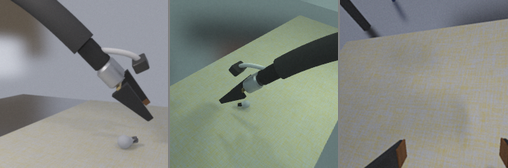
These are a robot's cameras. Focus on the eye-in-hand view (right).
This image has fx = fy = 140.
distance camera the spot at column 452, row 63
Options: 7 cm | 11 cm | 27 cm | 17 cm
27 cm
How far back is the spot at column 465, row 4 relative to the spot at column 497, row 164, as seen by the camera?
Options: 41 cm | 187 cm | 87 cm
187 cm
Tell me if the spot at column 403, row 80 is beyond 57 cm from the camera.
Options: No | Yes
No
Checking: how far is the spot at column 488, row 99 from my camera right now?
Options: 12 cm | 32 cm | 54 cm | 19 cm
19 cm
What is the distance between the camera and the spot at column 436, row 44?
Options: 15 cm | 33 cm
33 cm
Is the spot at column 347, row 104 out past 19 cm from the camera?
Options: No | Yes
Yes
